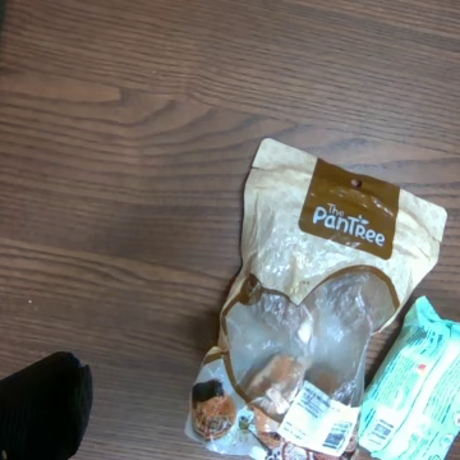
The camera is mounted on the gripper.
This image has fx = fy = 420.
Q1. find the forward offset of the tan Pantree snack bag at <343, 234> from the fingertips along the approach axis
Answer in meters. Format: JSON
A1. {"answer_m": 0.185}

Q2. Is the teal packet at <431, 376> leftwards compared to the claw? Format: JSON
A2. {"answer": false}

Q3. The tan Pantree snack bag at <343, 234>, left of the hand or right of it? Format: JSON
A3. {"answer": "right"}

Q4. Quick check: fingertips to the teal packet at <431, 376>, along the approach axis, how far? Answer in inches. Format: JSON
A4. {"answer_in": 6.1}

